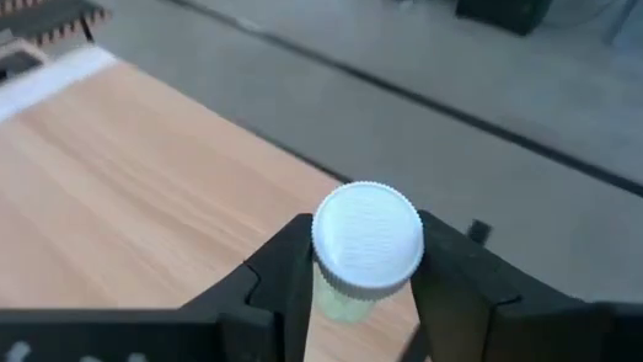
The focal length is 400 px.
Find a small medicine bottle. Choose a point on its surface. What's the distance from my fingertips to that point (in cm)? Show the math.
Where the fingertips would meet: at (360, 230), depth ≈ 10.9 cm
Small medicine bottle: at (366, 244), depth ≈ 8.8 cm
Ahead = object depth − fingertip depth = 8.8 − 10.9 = -2.1 cm
Right of the fingertips ≈ -0.1 cm
Down from the fingertips ≈ -0.1 cm
Total distance = √(ahead² + right² + down²) = √((-2.1)² + (-0.1)² + (-0.1)²) = 2.1 cm
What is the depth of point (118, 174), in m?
0.286
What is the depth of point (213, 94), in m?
1.959
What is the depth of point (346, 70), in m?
2.111
